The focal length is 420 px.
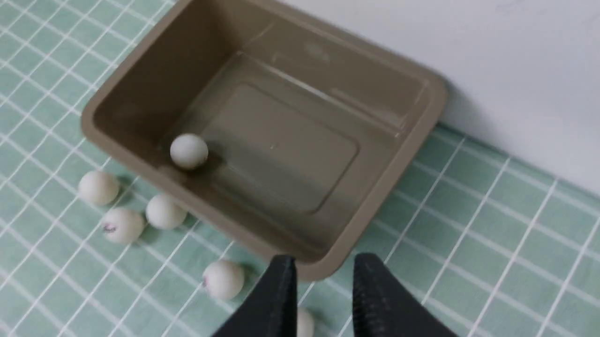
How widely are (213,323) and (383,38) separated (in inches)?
12.44

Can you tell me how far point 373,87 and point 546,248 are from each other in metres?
0.224

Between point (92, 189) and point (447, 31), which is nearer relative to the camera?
point (447, 31)

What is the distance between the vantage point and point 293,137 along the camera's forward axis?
478 millimetres

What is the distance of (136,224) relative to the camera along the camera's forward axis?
0.445 m

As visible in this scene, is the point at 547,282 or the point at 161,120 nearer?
the point at 547,282

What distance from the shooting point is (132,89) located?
17.28 inches

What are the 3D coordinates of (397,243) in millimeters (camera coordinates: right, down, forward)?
(88, 67, 423)

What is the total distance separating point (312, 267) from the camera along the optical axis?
0.334 metres

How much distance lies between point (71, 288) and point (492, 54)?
0.465 metres

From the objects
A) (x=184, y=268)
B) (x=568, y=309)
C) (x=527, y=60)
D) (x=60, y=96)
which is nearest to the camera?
(x=527, y=60)

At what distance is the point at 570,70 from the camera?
278mm

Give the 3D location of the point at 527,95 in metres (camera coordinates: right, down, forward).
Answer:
(0.166, -0.061, 0.325)

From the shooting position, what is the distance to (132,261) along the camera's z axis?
0.458 meters

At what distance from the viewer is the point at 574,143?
34.3 centimetres

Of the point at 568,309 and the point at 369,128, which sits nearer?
the point at 568,309

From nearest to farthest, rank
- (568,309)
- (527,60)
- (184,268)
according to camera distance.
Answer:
1. (527,60)
2. (568,309)
3. (184,268)

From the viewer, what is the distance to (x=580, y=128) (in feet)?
1.057

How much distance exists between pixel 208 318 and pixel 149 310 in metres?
0.065

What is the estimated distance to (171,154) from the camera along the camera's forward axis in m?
0.468

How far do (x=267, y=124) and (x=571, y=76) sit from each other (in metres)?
0.303

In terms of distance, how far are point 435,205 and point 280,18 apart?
0.244 metres

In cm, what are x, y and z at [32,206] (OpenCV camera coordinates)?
(-32.7, 3.6, 50.3)
